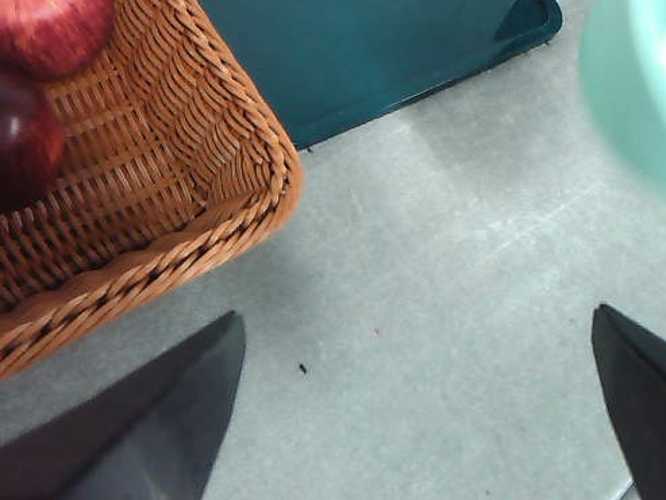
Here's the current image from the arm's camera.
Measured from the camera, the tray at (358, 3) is forty-one centimetres away.
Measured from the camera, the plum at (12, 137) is twenty-four centimetres away.
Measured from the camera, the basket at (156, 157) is thirty-one centimetres away.
